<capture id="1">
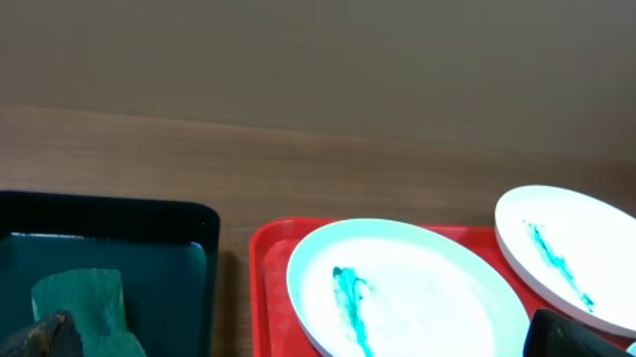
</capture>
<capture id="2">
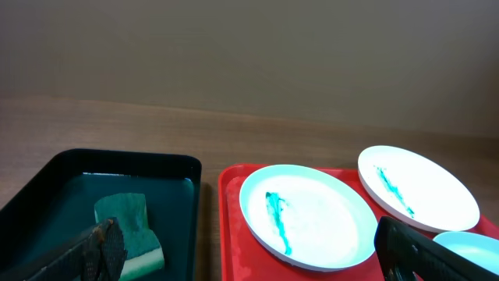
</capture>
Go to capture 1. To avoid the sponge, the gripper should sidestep right.
